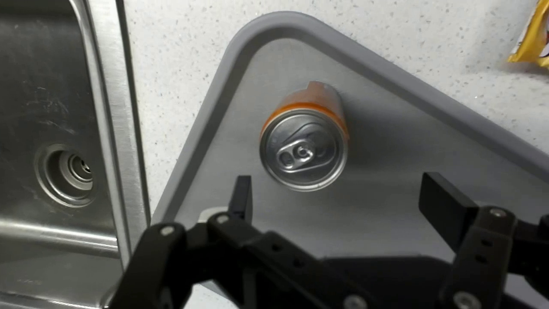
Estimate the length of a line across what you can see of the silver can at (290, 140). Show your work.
Real size ≈ 5.1 cm
Endpoints: (260, 148), (346, 128)
Size in the image = √((346 − 260)² + (148 − 128)²) = 88 px
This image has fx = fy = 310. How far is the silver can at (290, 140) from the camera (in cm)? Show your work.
Distance = focal length × real size ÷ size in the image = 310 × 5.1 ÷ 88 = 18.0 cm
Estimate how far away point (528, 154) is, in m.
0.26
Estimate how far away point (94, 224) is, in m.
0.37
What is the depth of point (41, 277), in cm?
41.4
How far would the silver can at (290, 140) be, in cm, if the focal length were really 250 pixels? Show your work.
Distance = focal length × real size ÷ size in the image = 250 × 5.1 ÷ 88 = 14.5 cm
